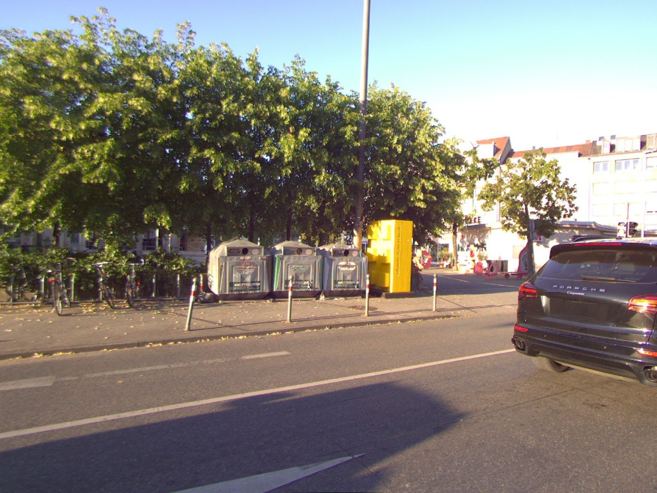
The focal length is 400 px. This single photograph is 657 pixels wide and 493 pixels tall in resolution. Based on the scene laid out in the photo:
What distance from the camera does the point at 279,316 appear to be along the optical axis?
8.75m

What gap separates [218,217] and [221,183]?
4.89 feet

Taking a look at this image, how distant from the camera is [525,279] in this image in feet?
14.8

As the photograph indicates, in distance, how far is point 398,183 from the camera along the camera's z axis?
14.7m

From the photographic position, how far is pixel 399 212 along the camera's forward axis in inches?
571

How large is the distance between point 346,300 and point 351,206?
3.95 m

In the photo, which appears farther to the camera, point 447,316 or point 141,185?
point 141,185

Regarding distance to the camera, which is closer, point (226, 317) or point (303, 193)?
point (226, 317)

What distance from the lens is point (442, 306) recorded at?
436 inches

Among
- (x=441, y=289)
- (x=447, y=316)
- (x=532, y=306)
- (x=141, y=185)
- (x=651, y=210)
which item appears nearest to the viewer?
(x=532, y=306)

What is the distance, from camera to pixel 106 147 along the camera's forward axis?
963 centimetres

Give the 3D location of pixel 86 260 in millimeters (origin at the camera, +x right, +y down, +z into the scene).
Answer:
(-6322, 356, 10794)

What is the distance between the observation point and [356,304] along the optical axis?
1060 cm

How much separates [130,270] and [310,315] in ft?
16.7

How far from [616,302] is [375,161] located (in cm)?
996

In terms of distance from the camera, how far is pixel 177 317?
854 cm

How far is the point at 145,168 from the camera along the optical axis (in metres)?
11.3

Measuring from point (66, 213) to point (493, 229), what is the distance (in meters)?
31.2

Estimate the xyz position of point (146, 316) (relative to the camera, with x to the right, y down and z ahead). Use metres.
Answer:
(-3.78, 1.40, 8.56)

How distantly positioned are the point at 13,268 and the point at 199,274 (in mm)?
4253

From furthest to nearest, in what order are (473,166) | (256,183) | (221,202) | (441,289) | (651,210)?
(651,210)
(473,166)
(441,289)
(221,202)
(256,183)

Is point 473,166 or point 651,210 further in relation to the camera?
point 651,210

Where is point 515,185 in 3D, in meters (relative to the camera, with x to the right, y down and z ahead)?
(11.21, -3.52, 23.80)
